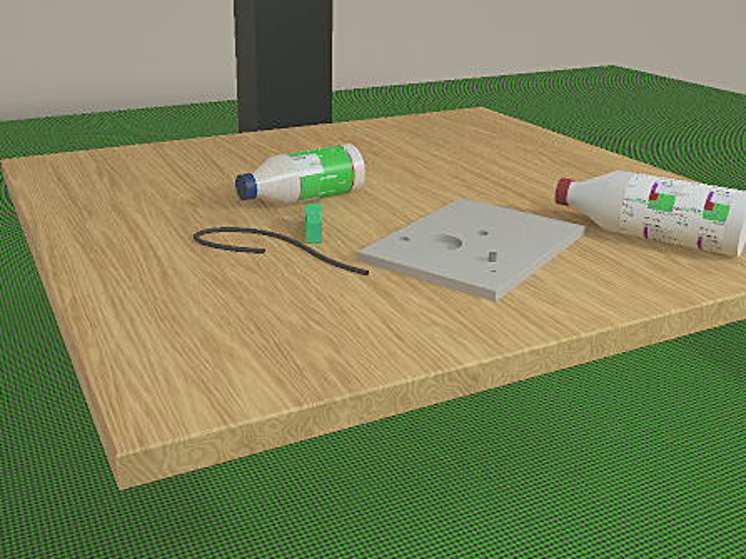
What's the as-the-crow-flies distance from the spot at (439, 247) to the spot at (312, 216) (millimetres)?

137mm

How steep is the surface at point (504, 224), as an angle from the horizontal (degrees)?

0°

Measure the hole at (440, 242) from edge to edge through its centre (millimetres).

44mm

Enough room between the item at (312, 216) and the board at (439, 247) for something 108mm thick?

No

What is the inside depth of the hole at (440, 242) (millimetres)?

9mm

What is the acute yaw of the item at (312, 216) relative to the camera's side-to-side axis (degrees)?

84°

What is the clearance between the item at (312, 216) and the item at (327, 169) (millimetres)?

44mm

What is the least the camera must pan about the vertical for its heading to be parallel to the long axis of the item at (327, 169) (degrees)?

54°

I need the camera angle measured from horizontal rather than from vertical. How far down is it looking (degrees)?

24°

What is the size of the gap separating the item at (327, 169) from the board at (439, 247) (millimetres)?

109mm

